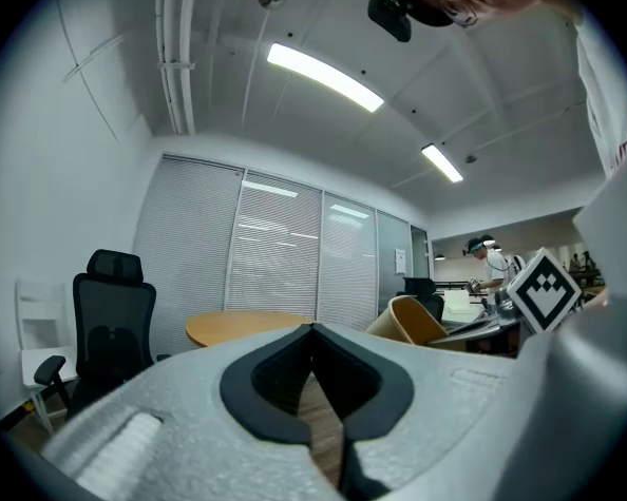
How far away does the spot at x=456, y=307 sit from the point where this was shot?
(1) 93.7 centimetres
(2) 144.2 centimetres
(2)
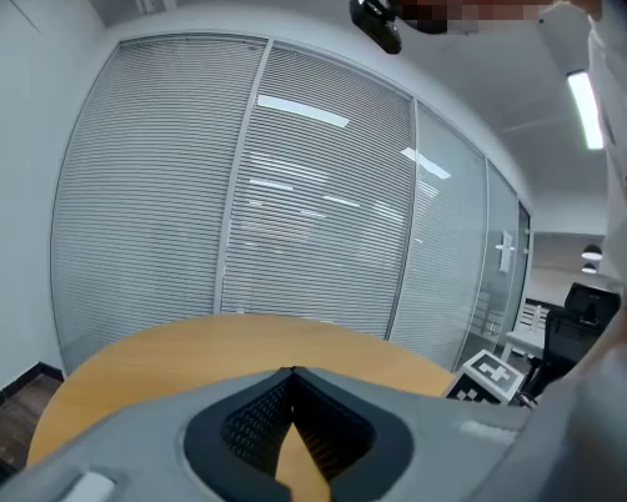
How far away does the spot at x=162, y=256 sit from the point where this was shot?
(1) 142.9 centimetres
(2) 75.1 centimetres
(2)
